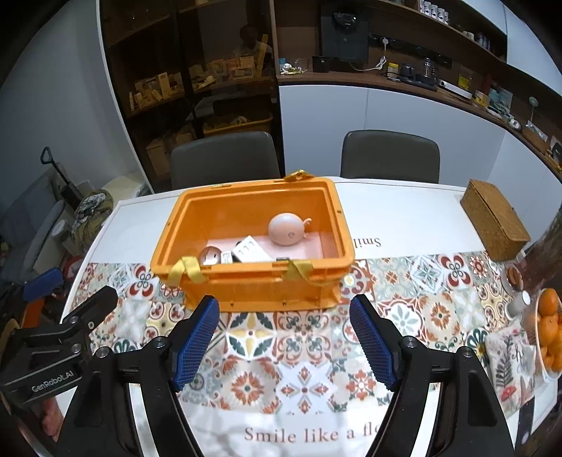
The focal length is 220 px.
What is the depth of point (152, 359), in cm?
6.7
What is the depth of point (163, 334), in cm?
35.0
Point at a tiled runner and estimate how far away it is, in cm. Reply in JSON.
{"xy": [303, 362], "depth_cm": 31.4}
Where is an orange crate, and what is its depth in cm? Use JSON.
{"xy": [221, 211], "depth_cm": 41.8}
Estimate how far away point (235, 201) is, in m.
0.401
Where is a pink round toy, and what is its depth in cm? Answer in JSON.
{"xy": [285, 229], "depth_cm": 41.4}
